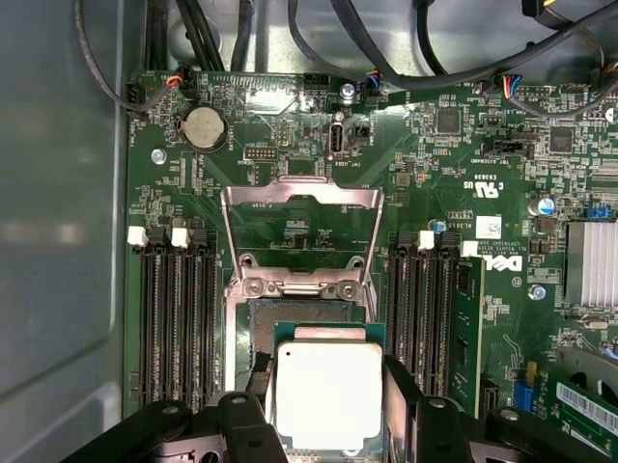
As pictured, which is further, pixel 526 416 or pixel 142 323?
pixel 142 323

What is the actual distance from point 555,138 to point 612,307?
0.299 feet

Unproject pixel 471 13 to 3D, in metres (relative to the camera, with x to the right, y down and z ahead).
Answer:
(0.091, -0.125, 0.210)

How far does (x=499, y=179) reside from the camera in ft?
0.650

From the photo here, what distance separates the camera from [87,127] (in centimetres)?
16.7

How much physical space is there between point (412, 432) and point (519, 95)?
0.581 feet

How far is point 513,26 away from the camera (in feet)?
0.688

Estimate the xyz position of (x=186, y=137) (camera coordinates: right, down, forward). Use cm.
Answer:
(-6.1, -5.1, 19.2)

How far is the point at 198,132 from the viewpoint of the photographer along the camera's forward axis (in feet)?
0.630

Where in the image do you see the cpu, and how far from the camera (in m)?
(327, 391), 0.149 m

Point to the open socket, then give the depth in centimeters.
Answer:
(259, 330), 19.5 centimeters

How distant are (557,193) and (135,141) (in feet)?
0.727

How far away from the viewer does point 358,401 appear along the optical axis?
149 millimetres

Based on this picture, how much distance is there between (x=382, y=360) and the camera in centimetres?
15.0

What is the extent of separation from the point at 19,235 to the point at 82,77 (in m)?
0.075

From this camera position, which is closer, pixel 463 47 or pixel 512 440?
pixel 512 440

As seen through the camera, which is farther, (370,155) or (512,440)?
(370,155)

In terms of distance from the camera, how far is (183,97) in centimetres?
19.7

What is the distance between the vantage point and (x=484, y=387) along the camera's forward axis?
0.192 metres
